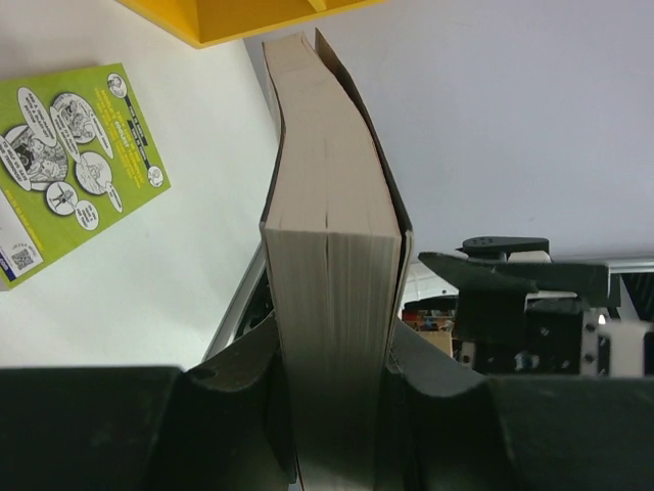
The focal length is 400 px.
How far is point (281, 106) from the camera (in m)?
0.101
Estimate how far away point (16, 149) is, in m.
0.287
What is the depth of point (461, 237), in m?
0.910
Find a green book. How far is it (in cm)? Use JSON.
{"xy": [80, 158], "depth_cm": 33.5}
